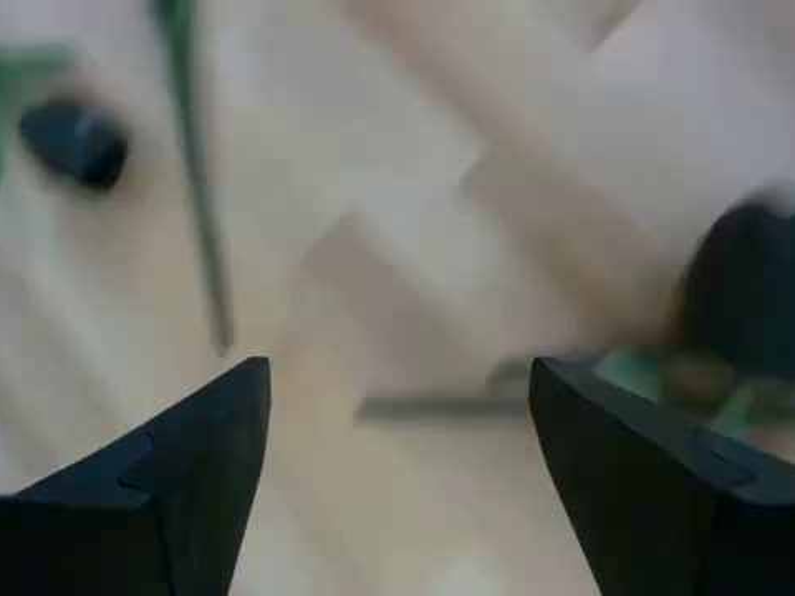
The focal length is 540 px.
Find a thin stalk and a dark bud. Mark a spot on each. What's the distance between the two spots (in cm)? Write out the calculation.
Thin stalk: at (194, 197), depth ≈ 20.7 cm
Dark bud: at (769, 293), depth ≈ 11.6 cm
Gap in the image plane ≈ 15.8 cm
Depth gap = 20.7 - 11.6 = 9.1 cm
Straight-line distance = √(gap in the image plane² + depth gap²) = √(15.8² + 9.1²) = 18.2 cm
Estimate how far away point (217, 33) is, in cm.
19.9
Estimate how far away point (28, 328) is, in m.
0.243
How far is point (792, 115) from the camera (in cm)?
14.1
